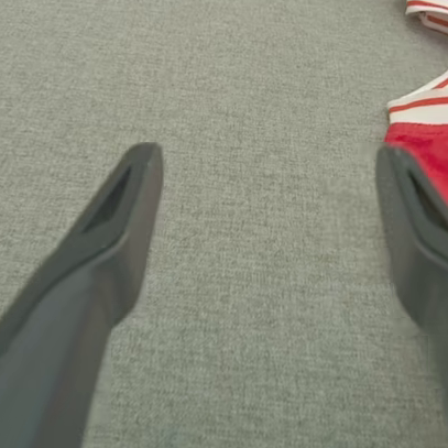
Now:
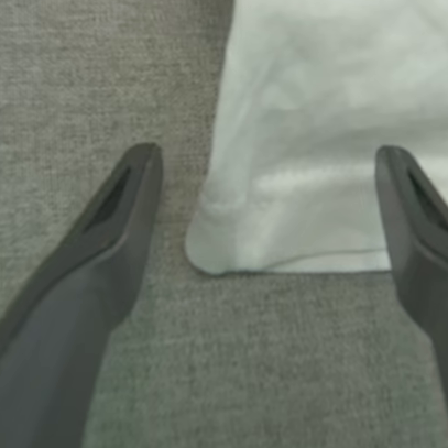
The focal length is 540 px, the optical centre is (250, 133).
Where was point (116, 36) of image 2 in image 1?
[369, 371]
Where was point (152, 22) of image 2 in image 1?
[392, 362]
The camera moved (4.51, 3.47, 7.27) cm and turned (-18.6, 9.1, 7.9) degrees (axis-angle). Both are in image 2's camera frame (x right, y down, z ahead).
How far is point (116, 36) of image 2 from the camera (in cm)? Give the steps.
In image 1: (369, 371)
Lens distortion: small
With the camera's turn undone = (369, 371) rotated by (18.6, -9.1, -7.9) degrees = (292, 168)
Shift in x = 292 - 116 = 176 px
Pixels from centre = 292 - 250 = 42 px
Depth = (focal length * move right - pixels from centre * move ahead) / shift = (540 * 4.51 - 42 * 7.27) / 176 = (2435.4 - 305.34) / 176 = 2130.06 / 176 = 12.1 cm
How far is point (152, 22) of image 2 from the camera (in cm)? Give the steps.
In image 1: (392, 362)
Lens distortion: small
With the camera's turn undone = (392, 362) rotated by (18.6, -9.1, -7.9) degrees = (312, 157)
Shift in x = 312 - 152 = 160 px
Pixels from centre = 312 - 250 = 62 px
Depth = (focal length * move right - pixels from centre * move ahead) / shift = (540 * 4.51 - 62 * 7.27) / 160 = (2435.4 - 450.74) / 160 = 1984.66 / 160 = 12.4 cm
